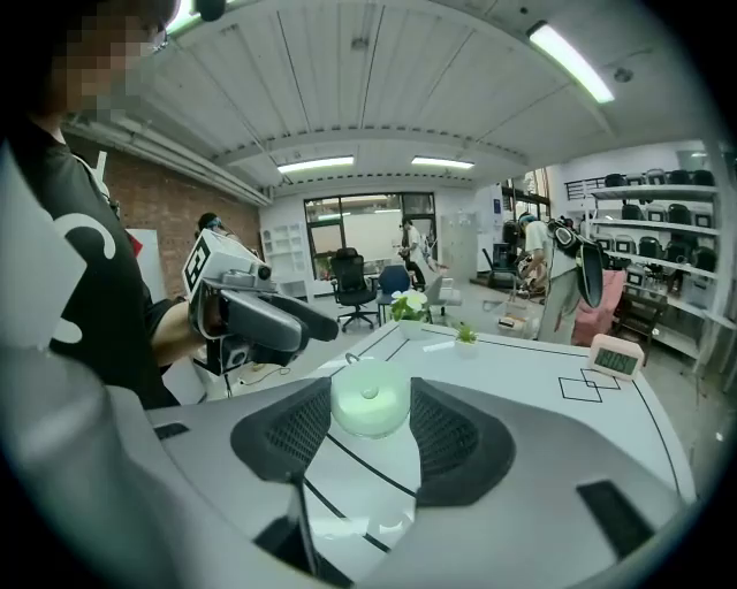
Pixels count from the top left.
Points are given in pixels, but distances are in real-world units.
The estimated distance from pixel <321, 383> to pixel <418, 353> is 39.5 cm.
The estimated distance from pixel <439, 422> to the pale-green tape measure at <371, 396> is 4.6 cm.
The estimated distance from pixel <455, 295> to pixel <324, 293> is 319.7 cm.
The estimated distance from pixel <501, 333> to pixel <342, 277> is 220.3 cm.
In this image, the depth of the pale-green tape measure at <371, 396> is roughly 10.5 cm.
